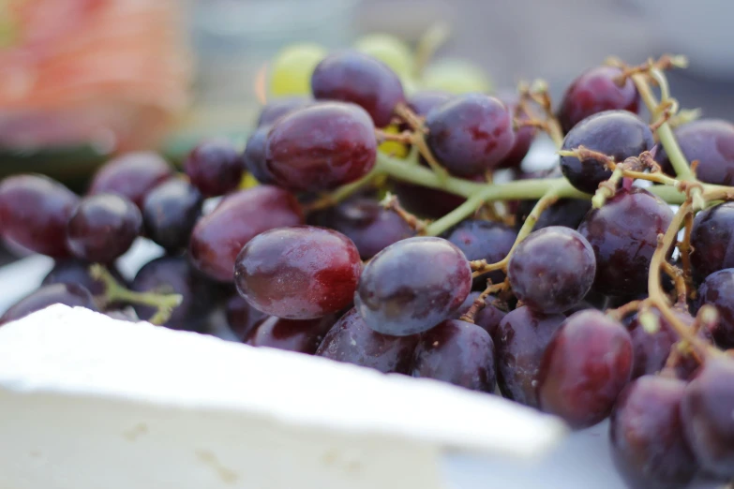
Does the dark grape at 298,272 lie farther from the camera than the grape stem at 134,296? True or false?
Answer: false
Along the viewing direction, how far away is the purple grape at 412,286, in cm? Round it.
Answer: About 18 centimetres from the camera.
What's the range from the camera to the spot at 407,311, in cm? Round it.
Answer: It's about 18 centimetres away.
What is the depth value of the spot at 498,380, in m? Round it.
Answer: About 0.19 metres from the camera.
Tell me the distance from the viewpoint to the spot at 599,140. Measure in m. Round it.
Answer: It's 0.20 metres away.
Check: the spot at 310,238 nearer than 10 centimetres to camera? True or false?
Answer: false
